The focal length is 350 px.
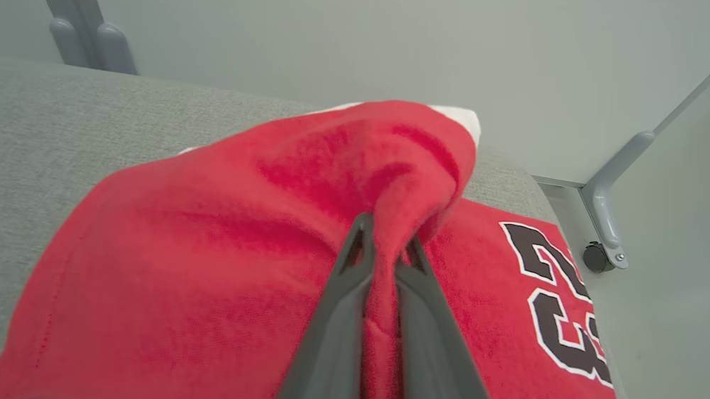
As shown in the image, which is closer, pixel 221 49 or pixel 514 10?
pixel 514 10

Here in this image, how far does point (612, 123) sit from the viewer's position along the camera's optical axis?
24.60 inches

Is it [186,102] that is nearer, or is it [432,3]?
[186,102]

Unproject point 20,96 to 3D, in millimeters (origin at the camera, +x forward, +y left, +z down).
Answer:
(235, 228, -70)

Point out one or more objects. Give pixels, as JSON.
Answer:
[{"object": "fleecy red garment", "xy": [199, 280]}]

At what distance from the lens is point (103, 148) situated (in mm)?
218

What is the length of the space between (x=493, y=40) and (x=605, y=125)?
0.996ft

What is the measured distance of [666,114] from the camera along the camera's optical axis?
60.1 cm

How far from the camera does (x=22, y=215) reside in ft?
0.59

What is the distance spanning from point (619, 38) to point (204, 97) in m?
0.59

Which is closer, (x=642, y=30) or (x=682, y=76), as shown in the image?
(x=642, y=30)

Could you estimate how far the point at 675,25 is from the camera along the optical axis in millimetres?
480

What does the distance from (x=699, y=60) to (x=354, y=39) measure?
0.56 meters

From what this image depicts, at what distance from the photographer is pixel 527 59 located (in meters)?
0.54

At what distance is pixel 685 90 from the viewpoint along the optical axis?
1.848ft

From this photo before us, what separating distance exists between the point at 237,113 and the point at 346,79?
0.34 m

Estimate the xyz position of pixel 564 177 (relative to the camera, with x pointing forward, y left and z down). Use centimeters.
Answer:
(73.6, -45.4, -4.6)

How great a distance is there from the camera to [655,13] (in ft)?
1.54
